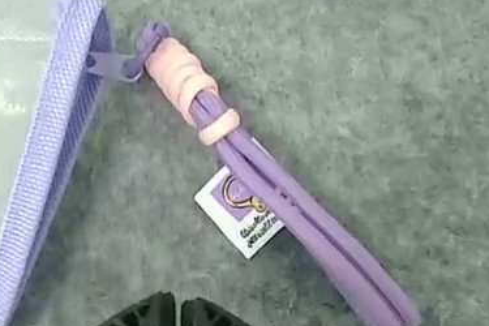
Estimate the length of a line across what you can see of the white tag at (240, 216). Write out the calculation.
True size ≈ 2.9 cm
Opposite edges: (207, 183), (267, 243)
Size in pixels = sqrt((267 - 207)^2 + (243 - 183)^2) = 85 px
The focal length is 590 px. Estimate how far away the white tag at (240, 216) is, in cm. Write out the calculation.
Distance from the camera = focal length * true size / size in pixels = 590 * 2.9 / 85 = 20.1 cm
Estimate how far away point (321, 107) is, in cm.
20.9
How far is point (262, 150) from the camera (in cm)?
18.8
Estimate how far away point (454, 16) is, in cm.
21.8
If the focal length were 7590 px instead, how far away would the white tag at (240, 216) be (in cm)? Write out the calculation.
Distance from the camera = focal length * true size / size in pixels = 7590 * 2.9 / 85 = 259.0 cm
